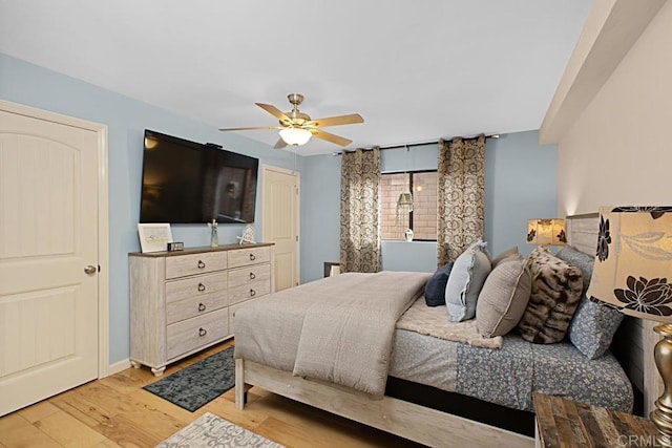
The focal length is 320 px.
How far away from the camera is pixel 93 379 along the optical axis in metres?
2.72

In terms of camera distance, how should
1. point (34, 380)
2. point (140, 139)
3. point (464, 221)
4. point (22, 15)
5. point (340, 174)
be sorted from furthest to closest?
point (340, 174) → point (464, 221) → point (140, 139) → point (34, 380) → point (22, 15)

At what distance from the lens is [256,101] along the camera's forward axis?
3121 mm

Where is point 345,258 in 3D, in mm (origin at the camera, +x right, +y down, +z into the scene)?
(166, 578, 5270)

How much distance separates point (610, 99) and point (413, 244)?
3113mm

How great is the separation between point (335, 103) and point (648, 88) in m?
2.29

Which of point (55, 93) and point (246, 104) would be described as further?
point (246, 104)

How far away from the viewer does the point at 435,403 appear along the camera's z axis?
170 cm

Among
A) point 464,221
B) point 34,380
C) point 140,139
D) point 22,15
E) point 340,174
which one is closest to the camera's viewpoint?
point 22,15

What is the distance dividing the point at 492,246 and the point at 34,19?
495cm

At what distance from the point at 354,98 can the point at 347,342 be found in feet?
7.42

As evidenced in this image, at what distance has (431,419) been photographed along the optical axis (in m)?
1.70

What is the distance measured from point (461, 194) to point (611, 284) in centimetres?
373

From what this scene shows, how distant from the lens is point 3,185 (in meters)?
2.23

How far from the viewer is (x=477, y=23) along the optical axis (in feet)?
6.25

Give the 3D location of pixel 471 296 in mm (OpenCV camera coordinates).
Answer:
(842, 448, 1956)

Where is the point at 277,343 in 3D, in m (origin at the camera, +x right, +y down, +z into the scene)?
(-0.38, 0.78, 2.07)

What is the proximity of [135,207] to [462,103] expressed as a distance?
340 centimetres

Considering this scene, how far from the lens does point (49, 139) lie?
2473 mm

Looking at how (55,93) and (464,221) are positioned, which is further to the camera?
(464,221)

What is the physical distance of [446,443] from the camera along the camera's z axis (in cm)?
167

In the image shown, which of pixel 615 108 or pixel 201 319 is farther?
pixel 201 319

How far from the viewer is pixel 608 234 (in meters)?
0.95
